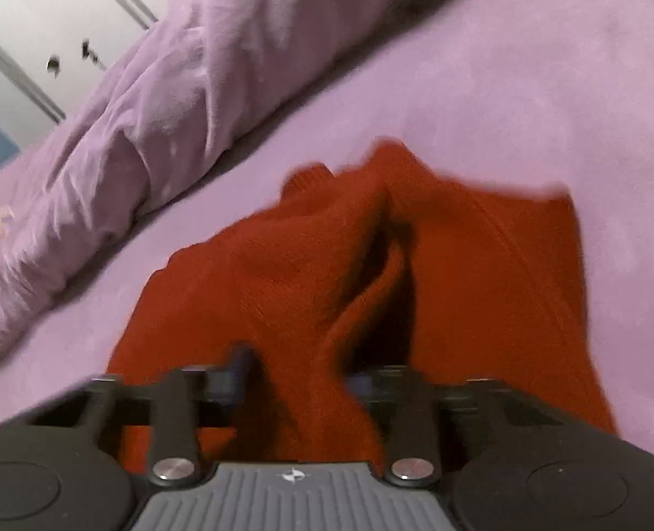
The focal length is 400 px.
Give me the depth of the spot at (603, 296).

13.3 centimeters

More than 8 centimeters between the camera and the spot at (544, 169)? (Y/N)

Y

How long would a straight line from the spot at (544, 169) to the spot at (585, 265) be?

6.3 centimeters

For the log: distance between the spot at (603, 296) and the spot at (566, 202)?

4.1 centimeters

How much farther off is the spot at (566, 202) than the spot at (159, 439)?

8.1 centimeters

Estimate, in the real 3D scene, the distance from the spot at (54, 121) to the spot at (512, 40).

249.1 centimeters

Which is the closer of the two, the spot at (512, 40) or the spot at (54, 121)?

the spot at (512, 40)

